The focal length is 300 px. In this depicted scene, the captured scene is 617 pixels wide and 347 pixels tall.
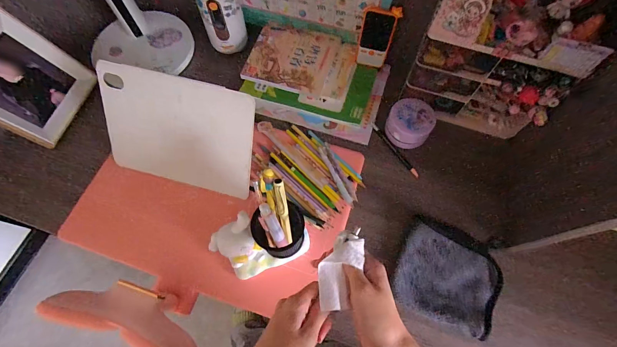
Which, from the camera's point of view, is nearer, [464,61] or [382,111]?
[464,61]

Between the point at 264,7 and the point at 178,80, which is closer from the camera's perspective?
the point at 178,80

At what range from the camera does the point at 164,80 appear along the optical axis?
47.4 cm

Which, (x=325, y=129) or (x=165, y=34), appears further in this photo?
(x=165, y=34)

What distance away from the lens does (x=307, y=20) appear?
628mm

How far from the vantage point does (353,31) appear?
60.6 centimetres

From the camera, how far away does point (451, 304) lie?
0.449m

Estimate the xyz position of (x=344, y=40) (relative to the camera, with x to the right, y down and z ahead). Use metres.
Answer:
(0.077, -0.290, 0.643)

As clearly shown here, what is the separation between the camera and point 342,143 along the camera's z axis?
0.587 meters

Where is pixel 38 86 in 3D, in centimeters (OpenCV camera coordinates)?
(-52.7, -17.0, 58.0)

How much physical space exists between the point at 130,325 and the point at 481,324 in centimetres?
47.1

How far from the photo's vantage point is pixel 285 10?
2.036ft

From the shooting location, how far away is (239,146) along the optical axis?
0.491m

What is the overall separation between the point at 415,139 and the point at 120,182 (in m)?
0.551

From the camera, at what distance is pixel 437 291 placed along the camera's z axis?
1.510 ft

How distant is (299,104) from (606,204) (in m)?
0.530

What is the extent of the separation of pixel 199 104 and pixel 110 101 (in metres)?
0.160

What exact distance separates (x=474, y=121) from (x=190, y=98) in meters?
0.537

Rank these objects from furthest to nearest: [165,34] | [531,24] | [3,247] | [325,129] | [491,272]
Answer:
[3,247] > [165,34] > [325,129] > [491,272] > [531,24]

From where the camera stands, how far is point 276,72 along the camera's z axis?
60.7 centimetres

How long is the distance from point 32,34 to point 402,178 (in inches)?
29.65

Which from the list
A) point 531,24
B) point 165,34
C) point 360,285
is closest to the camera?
point 360,285

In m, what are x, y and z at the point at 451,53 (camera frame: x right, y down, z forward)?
(0.231, -0.194, 0.480)
